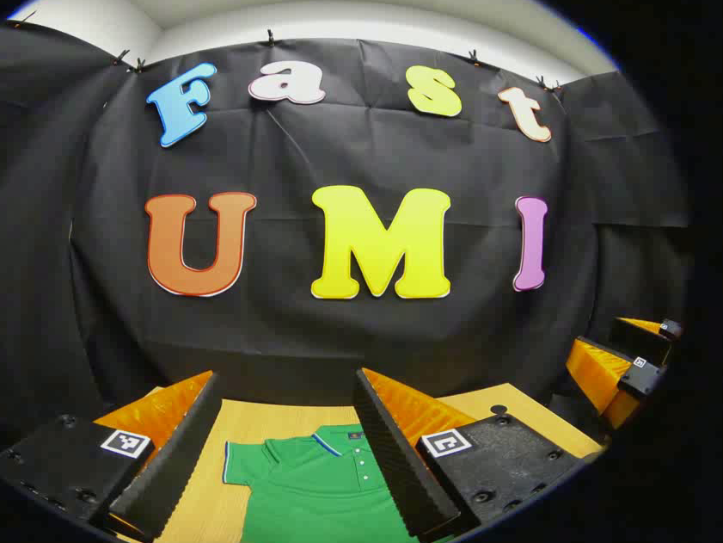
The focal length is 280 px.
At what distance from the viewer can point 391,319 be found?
2.091 feet

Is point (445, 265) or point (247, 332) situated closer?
point (247, 332)

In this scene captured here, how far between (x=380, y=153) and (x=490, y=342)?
0.627 meters

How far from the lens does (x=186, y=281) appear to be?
1.786 feet

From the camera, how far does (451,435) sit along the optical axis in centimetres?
7.5

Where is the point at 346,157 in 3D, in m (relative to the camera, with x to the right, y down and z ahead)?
(-0.025, -0.309, 0.613)

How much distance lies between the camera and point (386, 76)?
0.645 meters

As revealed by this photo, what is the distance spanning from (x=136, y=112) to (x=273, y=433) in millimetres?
1065

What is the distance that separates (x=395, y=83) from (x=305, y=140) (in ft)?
1.263

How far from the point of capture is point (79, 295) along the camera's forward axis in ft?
1.422

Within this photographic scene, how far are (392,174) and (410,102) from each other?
297 millimetres

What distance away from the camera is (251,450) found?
0.409 m

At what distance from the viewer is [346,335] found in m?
0.616

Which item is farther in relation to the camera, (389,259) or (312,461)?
(389,259)

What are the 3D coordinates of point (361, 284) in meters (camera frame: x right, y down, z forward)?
(0.001, 0.033, 0.624)

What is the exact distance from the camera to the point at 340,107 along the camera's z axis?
61.3 cm
